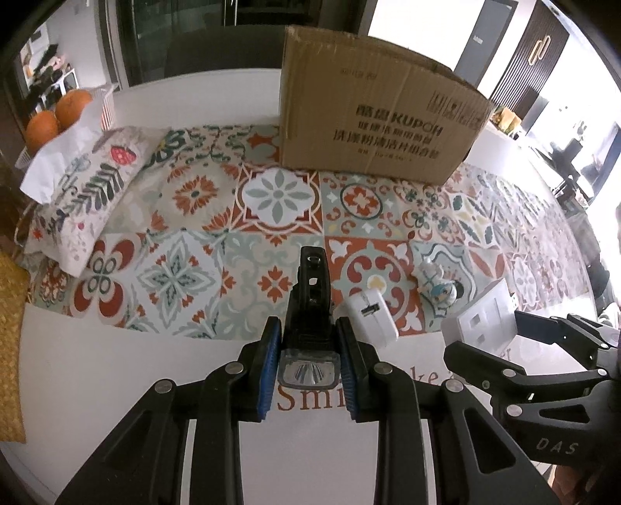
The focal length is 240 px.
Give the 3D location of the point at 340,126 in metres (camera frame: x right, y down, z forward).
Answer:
(0.032, -0.136, 0.207)

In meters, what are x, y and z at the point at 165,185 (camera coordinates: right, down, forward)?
(-0.168, -0.093, 0.234)

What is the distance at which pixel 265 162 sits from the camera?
26.5cm

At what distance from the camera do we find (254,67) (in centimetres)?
44.5

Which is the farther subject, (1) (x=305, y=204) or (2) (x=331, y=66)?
(1) (x=305, y=204)

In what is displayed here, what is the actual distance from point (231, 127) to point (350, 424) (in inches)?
15.05

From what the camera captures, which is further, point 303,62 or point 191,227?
point 191,227

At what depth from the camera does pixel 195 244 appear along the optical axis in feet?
0.682

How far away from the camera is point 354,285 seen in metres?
0.212

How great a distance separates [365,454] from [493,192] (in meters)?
0.453

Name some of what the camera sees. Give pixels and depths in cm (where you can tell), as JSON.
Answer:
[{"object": "white table", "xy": [116, 380]}, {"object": "white charger block", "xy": [372, 314], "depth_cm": 15.5}, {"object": "small figurine", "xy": [440, 281], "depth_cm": 20.0}, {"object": "open cardboard box", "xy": [380, 112], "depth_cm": 19.0}, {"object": "floral pouch", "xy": [89, 202]}, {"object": "black bike light", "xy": [311, 307], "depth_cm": 10.7}]

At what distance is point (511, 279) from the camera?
0.247 m

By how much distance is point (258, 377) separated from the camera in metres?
0.071

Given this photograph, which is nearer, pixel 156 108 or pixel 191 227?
pixel 191 227

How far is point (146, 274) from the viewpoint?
0.187 m

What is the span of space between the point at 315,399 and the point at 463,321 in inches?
4.81

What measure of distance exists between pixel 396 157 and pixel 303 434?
0.293m

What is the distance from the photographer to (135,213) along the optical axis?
21.3cm
